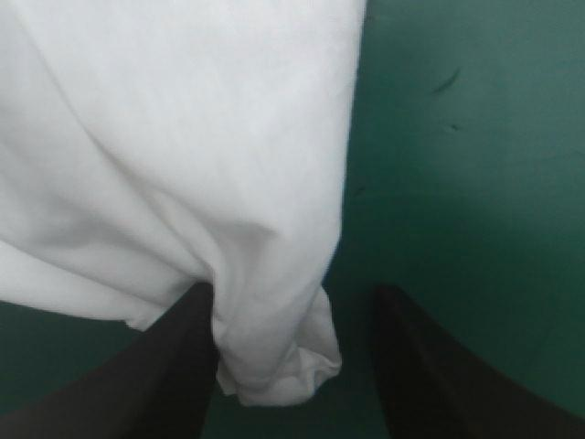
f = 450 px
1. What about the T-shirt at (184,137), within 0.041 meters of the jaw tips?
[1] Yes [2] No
2
